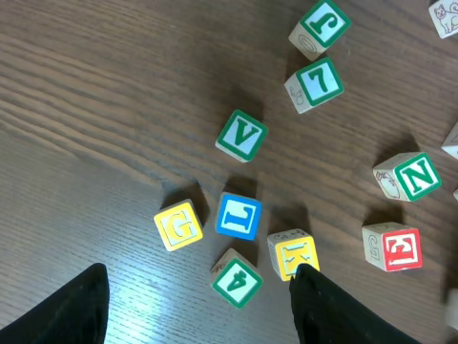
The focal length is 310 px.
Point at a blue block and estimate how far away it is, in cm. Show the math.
Pixel: (239, 215)
Edges: (219, 212), (259, 221)
Size in pixels = √((259 - 219)² + (221 - 212)²) = 41 px
Real size ≈ 3.1 cm
Distance from the camera = focal length · real size / size in pixels = 310 · 3.1 / 41 = 23.4 cm
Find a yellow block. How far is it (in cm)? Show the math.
Pixel: (177, 223)
Edges: (170, 206), (186, 245)
Size in pixels = √((186 - 170)² + (245 - 206)²) = 42 px
Real size ≈ 3.2 cm
Distance from the camera = focal length · real size / size in pixels = 310 · 3.2 / 42 = 23.6 cm
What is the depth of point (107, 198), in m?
0.267
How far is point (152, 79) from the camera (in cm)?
26.7
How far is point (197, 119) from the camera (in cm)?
26.7
